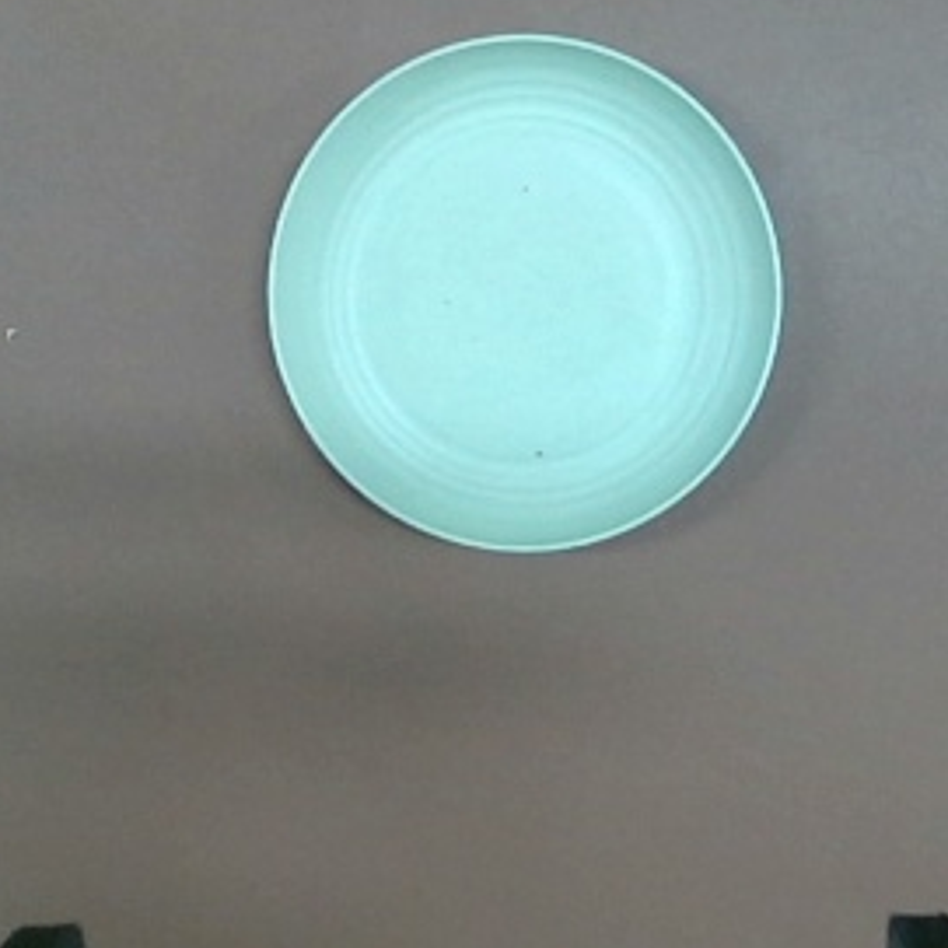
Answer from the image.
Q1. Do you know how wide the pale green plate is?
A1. 22.4 cm

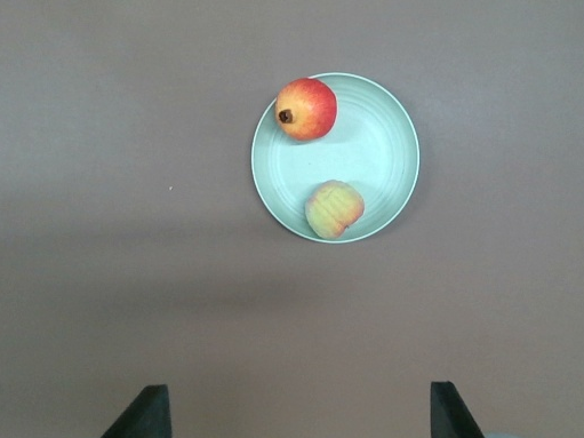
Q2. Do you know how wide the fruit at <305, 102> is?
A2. 7.4 cm

